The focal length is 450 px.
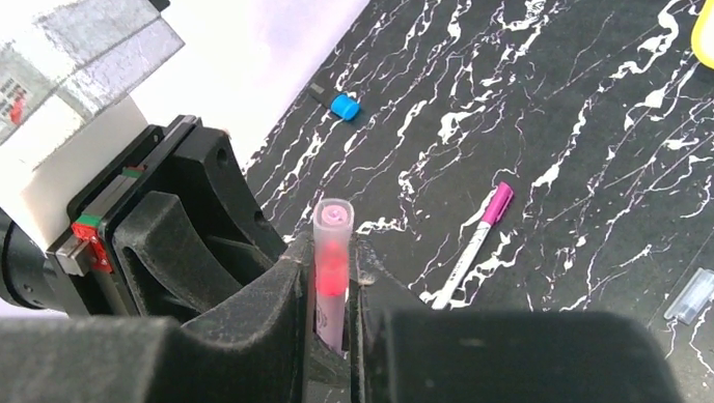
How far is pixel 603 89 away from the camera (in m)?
0.414

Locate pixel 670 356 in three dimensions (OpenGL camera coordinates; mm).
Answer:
(215, -107, -308)

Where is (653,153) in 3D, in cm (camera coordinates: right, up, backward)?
(24.5, 3.9, -36.8)

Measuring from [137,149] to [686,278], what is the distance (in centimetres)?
36.2

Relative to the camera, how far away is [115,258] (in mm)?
135

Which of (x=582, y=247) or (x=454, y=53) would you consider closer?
(x=582, y=247)

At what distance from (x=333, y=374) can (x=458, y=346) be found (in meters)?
0.170

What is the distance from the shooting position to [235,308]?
86 mm

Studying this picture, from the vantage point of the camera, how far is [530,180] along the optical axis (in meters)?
0.414

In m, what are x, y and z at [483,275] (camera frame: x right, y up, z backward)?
(0.112, -0.065, -0.401)

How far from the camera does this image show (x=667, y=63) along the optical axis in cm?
39.3

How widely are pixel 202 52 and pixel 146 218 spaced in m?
0.506

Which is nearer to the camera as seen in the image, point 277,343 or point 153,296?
point 277,343

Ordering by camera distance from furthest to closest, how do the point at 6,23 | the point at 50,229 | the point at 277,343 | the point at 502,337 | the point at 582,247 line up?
the point at 582,247 → the point at 50,229 → the point at 6,23 → the point at 277,343 → the point at 502,337

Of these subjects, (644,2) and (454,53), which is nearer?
(644,2)

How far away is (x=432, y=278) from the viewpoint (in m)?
0.425

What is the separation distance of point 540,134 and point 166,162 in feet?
1.211

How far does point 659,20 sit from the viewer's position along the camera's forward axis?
1.355 ft

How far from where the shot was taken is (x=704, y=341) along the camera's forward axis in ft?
0.993

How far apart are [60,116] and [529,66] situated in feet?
1.509

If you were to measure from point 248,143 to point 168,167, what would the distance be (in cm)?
51.9

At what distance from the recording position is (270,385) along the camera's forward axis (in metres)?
0.066

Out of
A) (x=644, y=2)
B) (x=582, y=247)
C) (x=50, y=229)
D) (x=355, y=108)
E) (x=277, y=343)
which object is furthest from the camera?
(x=355, y=108)
